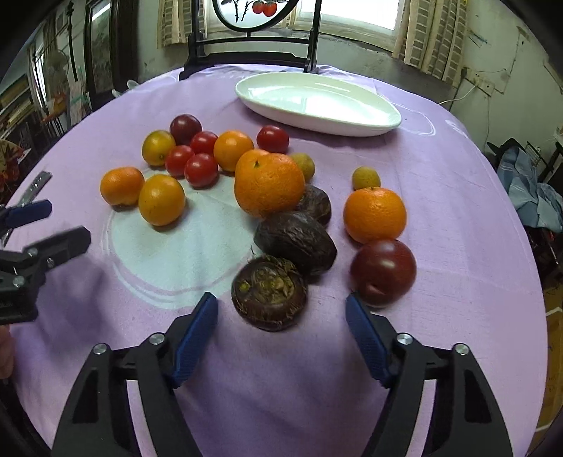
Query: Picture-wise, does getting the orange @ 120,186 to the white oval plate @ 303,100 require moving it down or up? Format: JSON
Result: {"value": "up"}
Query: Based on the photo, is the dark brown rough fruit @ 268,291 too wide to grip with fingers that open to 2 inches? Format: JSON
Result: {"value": false}
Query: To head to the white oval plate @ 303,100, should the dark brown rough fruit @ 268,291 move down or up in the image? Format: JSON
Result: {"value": "up"}
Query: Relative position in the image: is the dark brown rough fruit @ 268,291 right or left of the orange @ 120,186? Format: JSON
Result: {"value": "right"}
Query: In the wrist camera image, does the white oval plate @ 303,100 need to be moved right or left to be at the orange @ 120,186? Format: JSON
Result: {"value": "left"}
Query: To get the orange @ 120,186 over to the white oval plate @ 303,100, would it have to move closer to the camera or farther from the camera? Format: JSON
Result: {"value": "farther"}
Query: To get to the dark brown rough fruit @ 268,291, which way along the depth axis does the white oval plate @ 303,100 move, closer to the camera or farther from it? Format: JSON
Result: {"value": "closer"}
